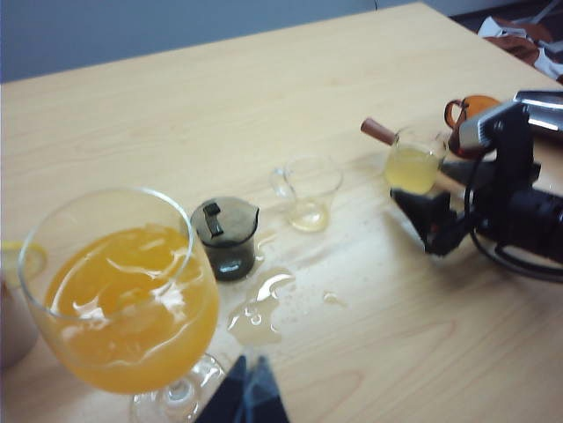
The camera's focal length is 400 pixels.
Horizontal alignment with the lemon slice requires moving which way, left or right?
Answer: The lateral correction needed for the lemon slice is to the left.
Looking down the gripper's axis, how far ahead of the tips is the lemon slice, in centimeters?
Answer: Along the gripper's pointing direction, the lemon slice lies ahead of the fingertips by 6.6 centimeters.
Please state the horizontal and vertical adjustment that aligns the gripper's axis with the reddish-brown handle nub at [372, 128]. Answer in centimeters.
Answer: To center the reddish-brown handle nub at [372, 128] on the tool axis, the gripper moves 10.5 centimeters to the right and 6.4 centimeters down.
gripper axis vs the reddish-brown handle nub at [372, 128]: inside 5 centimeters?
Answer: Nope.
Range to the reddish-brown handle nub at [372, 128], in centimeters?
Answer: Measured from the camera, the reddish-brown handle nub at [372, 128] is 47.9 centimeters away.
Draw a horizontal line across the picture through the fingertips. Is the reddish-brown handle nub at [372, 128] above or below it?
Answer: In the picture, the reddish-brown handle nub at [372, 128] is above the fingertips.
